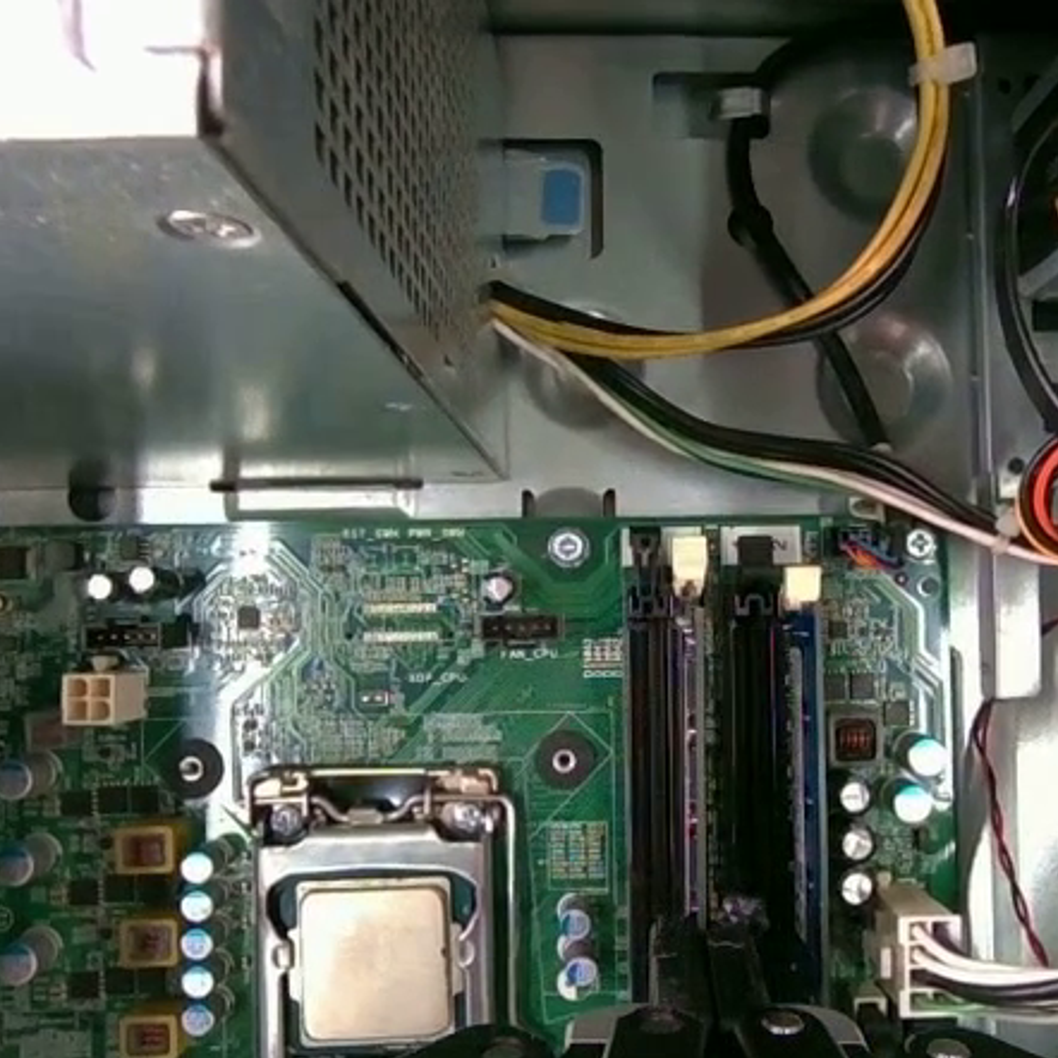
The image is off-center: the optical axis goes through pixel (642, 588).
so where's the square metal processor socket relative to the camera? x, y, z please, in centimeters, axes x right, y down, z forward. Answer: [-5.3, 7.6, 18.5]
